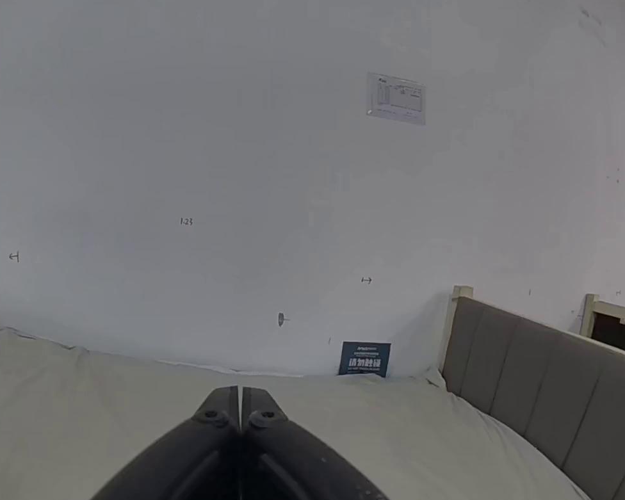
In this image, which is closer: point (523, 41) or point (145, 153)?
point (145, 153)

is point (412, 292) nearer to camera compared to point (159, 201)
no

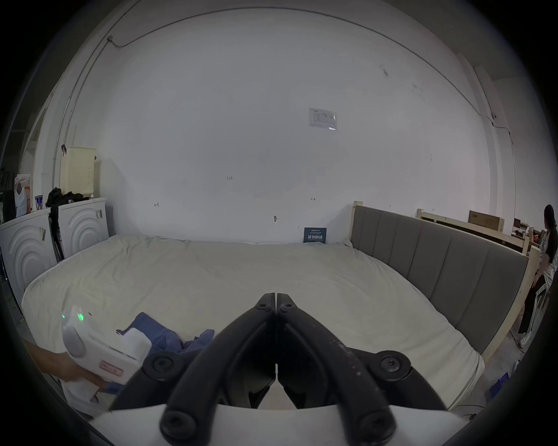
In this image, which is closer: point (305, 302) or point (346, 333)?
point (346, 333)

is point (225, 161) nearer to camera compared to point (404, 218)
no

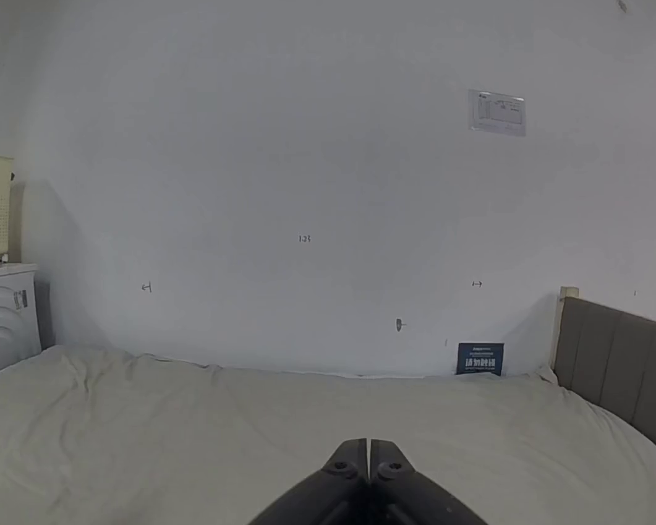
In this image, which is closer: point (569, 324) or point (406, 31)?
point (569, 324)

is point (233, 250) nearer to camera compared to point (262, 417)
no

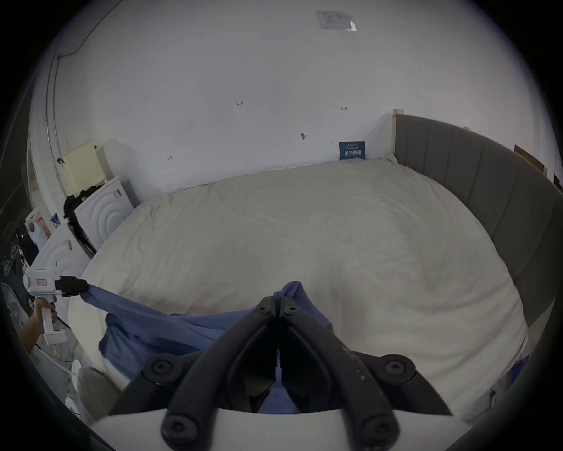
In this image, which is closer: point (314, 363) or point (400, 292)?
point (314, 363)

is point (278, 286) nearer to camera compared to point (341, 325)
no

